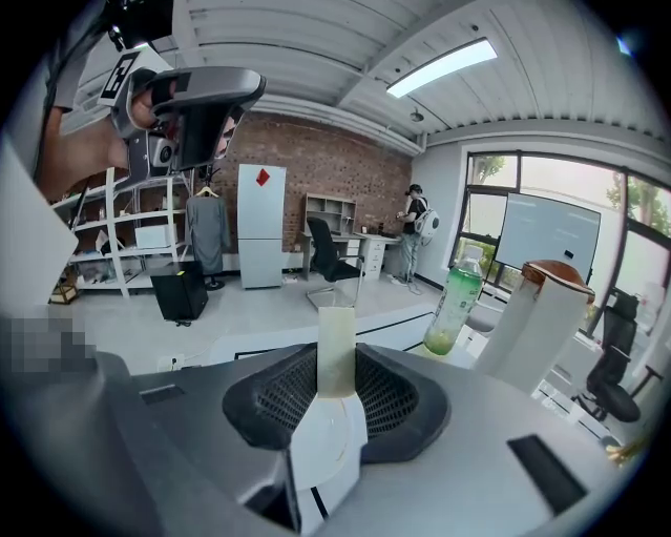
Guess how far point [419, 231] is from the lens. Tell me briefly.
Somewhere near 7.3 feet.

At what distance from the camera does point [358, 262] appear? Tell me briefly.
I'd say 9.2 feet.

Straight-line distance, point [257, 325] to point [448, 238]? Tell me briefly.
They're about 10.6 feet apart.

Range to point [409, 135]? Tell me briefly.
Close to 8.2 feet.

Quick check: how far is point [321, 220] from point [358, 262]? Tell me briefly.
approx 5.0 feet

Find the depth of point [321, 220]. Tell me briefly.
Maybe 4.7 feet.

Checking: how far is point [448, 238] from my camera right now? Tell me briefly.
8.2 feet from the camera.

